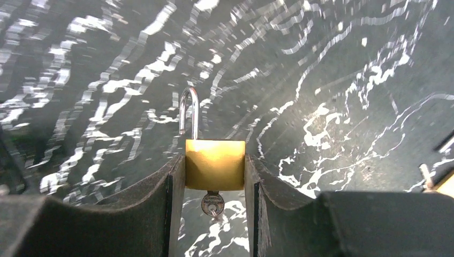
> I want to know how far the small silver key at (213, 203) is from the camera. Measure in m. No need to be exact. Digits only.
0.15
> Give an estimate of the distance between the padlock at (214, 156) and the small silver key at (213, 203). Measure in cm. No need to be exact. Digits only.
3
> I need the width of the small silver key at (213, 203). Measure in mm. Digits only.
15
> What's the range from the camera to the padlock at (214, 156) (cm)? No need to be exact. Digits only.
14
